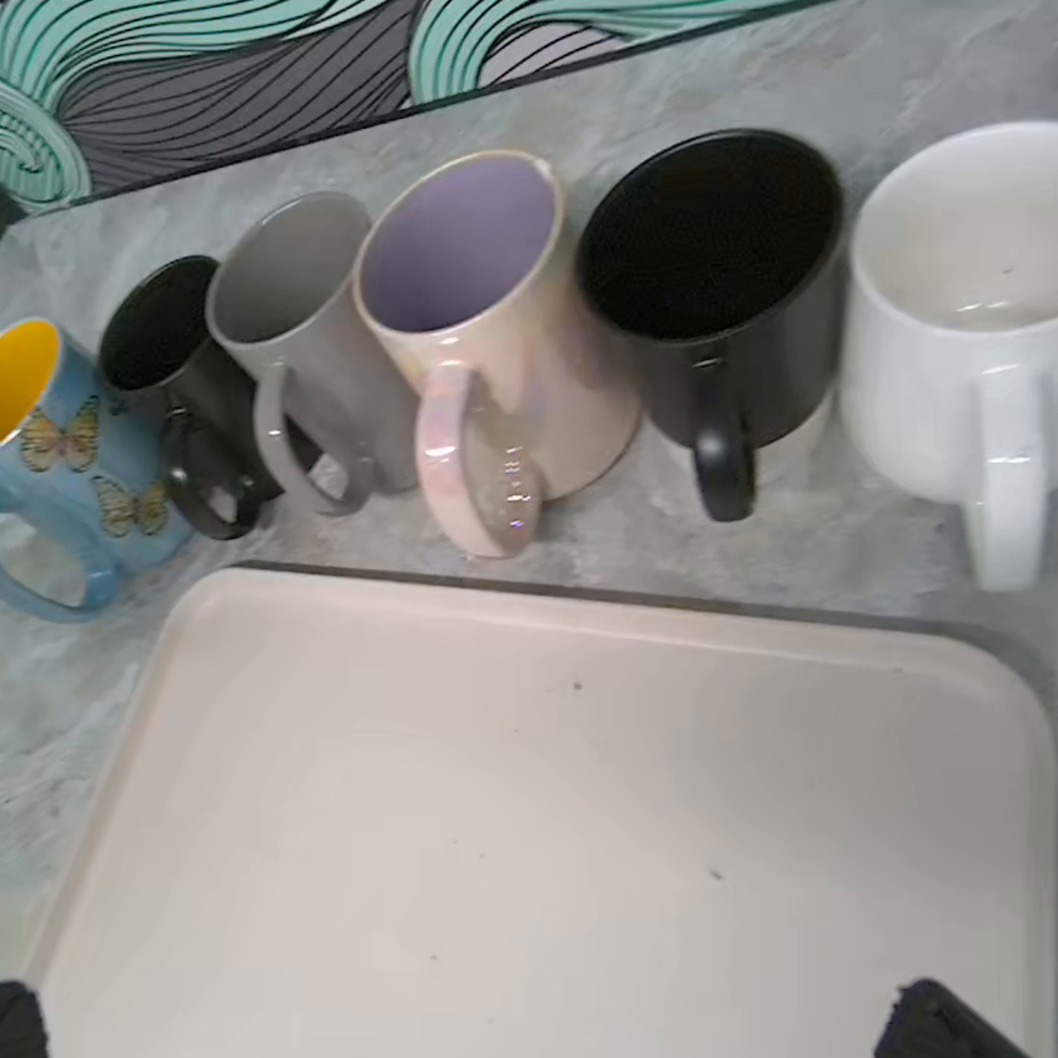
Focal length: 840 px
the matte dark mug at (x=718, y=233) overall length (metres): 0.11
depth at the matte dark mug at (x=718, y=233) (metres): 0.32
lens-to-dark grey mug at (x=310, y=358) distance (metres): 0.36
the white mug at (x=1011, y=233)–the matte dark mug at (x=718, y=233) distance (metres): 0.10
